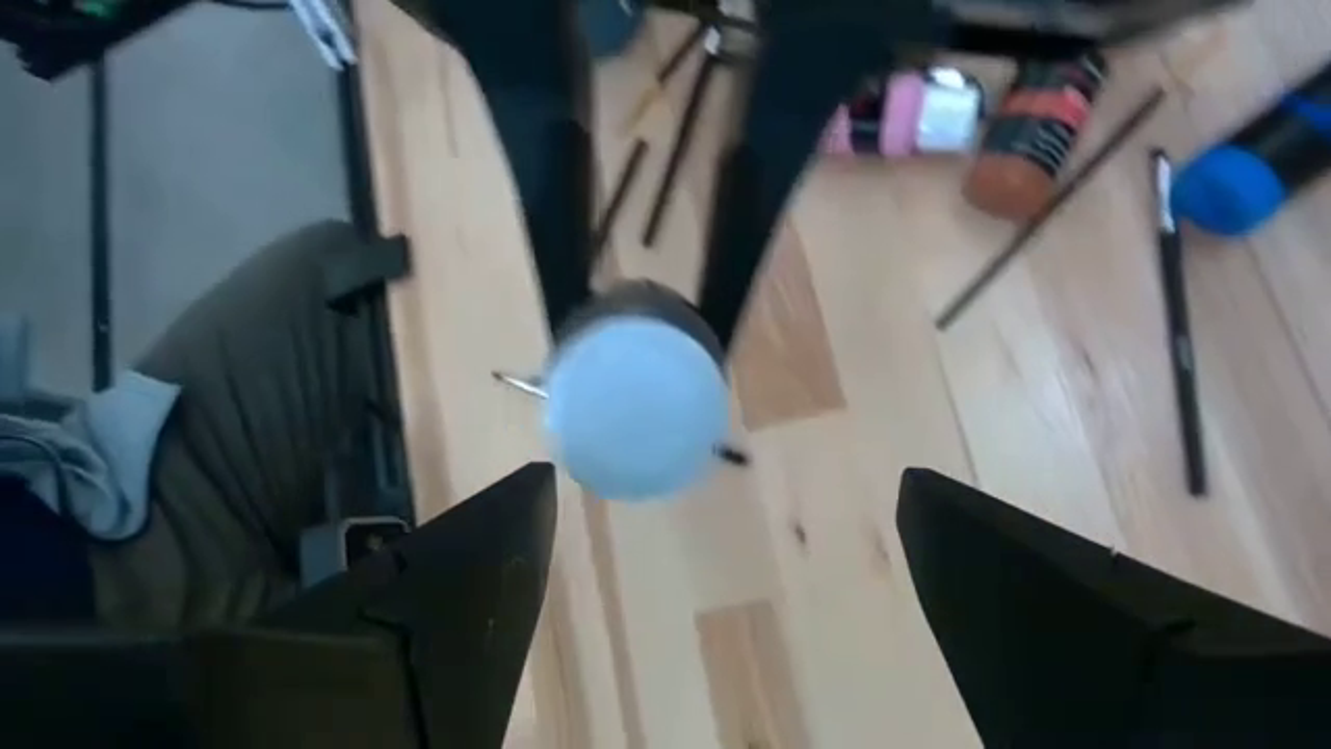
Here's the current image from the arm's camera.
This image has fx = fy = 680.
> Can you estimate how wide the cap actually is, in inches?
1.0
> How much distance separates the camera from the cap, in inches?
3.7
